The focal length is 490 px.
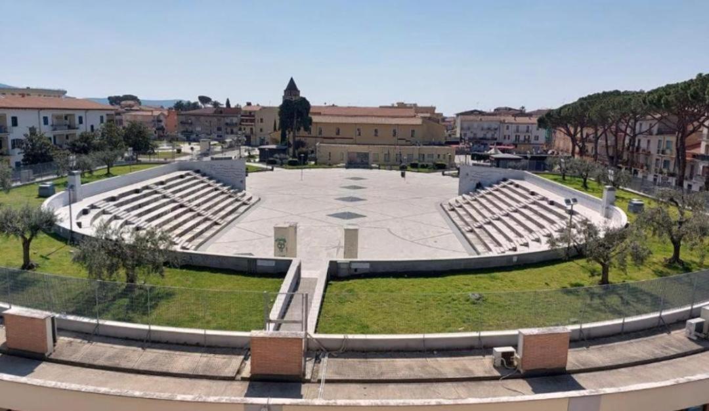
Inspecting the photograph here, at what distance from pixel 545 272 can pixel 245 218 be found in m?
19.0

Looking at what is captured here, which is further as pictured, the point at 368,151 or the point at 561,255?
the point at 368,151

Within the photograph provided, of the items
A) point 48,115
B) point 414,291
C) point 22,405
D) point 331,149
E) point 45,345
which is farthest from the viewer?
point 331,149

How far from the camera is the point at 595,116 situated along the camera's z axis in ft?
173

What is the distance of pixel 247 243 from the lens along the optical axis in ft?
81.6

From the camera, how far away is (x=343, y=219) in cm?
3041

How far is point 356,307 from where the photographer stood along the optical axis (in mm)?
14023

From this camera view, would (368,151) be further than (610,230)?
Yes

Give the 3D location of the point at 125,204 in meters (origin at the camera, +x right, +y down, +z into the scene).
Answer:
(-12.43, -0.05, 26.48)

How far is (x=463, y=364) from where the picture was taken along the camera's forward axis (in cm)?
1112

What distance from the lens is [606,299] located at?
12.5 meters

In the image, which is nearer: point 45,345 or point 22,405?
point 22,405

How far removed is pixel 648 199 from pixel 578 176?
311 inches

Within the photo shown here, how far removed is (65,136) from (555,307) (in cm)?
5924

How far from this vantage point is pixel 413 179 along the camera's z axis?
165ft

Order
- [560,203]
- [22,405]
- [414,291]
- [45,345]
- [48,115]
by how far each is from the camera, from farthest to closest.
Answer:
[48,115]
[560,203]
[414,291]
[45,345]
[22,405]

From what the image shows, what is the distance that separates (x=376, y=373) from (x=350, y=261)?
7.30 meters

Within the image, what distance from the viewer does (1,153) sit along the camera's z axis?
4453cm

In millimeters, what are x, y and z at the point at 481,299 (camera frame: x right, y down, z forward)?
(3591, 2663, 13773)

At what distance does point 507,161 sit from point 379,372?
1375 inches

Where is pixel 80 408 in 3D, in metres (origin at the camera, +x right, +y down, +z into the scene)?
(-4.68, 3.45, 8.31)

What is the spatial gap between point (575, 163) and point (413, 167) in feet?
73.6

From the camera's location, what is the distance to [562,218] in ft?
84.2
